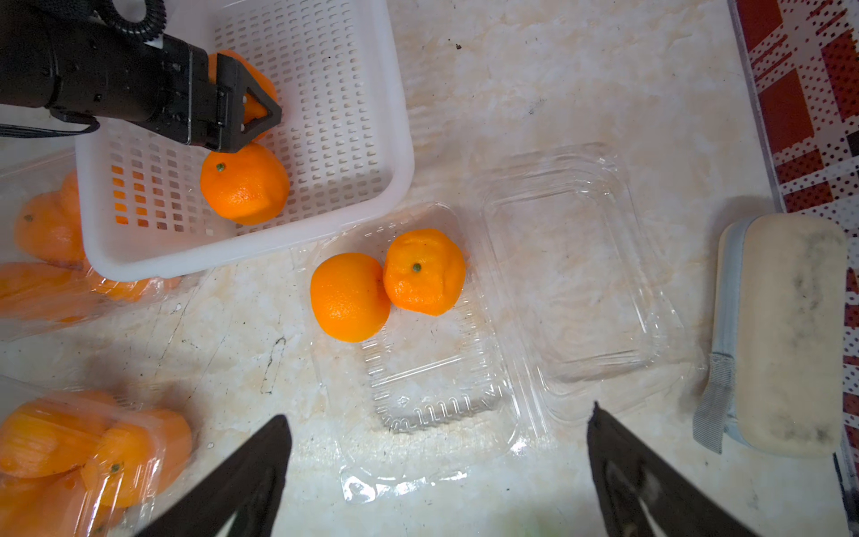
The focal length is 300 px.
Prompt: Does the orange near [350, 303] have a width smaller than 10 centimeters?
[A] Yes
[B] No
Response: [A] Yes

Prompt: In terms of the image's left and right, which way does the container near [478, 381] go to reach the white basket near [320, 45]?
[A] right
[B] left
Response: [B] left

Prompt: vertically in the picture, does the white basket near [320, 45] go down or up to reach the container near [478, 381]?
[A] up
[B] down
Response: [B] down

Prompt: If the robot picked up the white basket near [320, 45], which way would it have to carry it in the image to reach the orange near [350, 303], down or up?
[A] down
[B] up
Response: [A] down

